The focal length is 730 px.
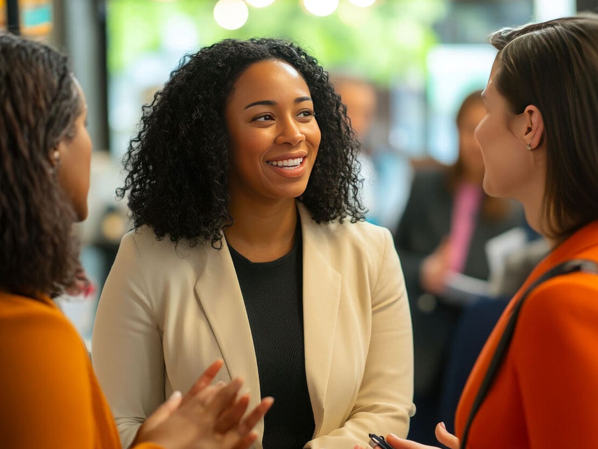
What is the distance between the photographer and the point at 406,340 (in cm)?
190

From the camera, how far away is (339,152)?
1992 millimetres

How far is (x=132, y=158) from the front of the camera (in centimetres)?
194

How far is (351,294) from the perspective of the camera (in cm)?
186

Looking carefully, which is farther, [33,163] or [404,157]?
[404,157]

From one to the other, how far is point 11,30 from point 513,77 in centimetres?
133

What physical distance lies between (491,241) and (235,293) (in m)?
1.98

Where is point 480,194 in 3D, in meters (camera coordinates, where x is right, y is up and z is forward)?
(0.85, 0.14, 3.41)

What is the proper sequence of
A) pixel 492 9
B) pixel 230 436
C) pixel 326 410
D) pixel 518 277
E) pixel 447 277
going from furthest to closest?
pixel 492 9 → pixel 447 277 → pixel 518 277 → pixel 326 410 → pixel 230 436

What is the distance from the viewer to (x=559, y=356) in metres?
1.13

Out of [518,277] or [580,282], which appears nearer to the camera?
[580,282]

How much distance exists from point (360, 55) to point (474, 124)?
3.88 meters

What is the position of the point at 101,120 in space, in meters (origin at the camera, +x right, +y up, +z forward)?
(-1.46, 0.77, 5.42)

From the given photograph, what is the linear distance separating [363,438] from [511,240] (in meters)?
1.86

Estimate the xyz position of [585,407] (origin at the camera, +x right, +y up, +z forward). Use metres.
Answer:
(0.45, -0.28, 1.12)

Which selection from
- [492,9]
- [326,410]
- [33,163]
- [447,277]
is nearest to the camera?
[33,163]

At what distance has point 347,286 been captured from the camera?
186 cm

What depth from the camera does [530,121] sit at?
1.33 m

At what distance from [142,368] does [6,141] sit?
0.76m

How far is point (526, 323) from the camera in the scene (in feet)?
3.86

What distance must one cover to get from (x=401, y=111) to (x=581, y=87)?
19.0ft

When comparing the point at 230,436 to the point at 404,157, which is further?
the point at 404,157

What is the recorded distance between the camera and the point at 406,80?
6901 millimetres
